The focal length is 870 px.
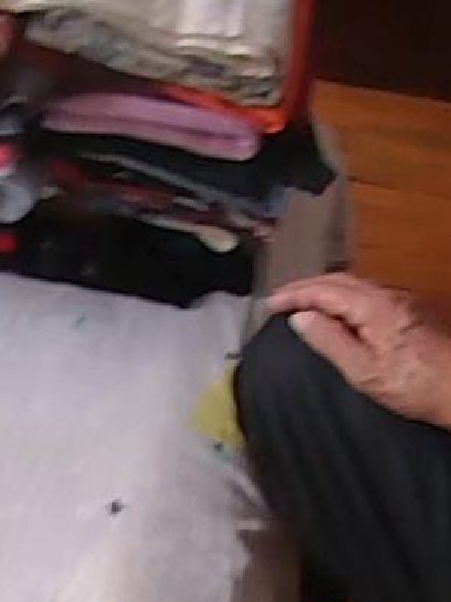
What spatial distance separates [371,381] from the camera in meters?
0.572

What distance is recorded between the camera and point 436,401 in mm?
558

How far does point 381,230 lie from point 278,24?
910 millimetres

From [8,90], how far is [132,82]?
0.306 ft

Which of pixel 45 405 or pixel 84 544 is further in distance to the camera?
pixel 45 405

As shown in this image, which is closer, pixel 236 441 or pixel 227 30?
pixel 227 30

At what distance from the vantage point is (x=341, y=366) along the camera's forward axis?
0.586m

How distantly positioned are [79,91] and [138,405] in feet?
0.783

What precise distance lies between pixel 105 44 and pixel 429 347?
0.302 m

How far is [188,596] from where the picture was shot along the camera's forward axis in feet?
1.869

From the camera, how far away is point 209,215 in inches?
28.83

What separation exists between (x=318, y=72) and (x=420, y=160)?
0.256m

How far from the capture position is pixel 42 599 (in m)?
0.538

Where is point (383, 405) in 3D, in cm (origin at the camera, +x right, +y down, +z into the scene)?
(9.9, 6.6, 57.5)

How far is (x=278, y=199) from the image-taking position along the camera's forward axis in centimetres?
71.4

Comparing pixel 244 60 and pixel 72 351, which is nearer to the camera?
pixel 244 60

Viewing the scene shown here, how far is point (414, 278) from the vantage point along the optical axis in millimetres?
1522

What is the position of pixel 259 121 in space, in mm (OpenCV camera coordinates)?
(25, -134, 649)

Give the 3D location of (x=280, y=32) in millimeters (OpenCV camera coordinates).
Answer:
(39, -193, 625)

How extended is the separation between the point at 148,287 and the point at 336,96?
1.090 m

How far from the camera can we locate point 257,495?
64.1cm
